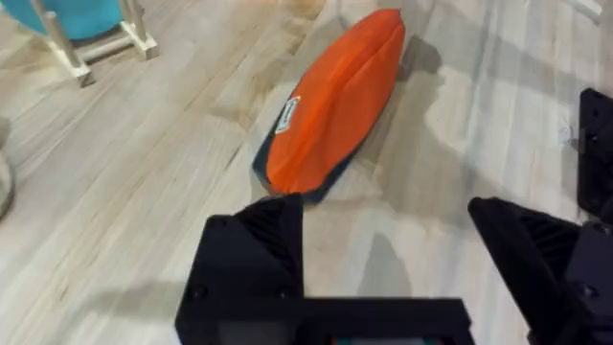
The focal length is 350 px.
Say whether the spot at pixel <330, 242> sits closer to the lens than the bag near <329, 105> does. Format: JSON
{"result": false}
